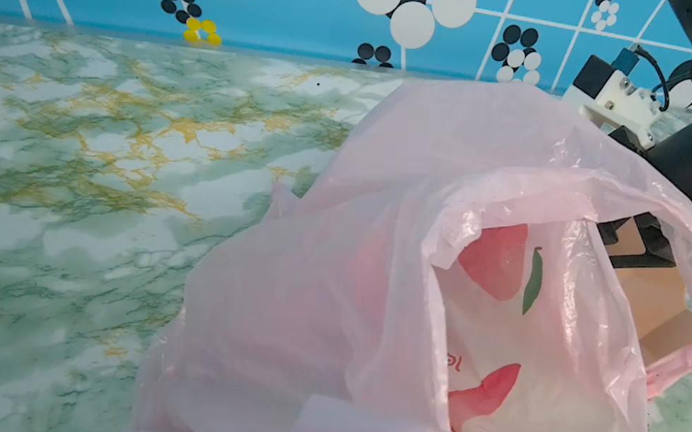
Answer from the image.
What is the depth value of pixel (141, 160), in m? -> About 0.47 m.
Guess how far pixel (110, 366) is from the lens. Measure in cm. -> About 35 cm.
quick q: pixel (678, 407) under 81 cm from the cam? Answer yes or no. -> Yes.
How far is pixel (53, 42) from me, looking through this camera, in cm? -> About 55 cm.
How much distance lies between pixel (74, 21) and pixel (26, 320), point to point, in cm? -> About 35 cm.
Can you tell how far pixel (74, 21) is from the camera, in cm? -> About 60 cm.
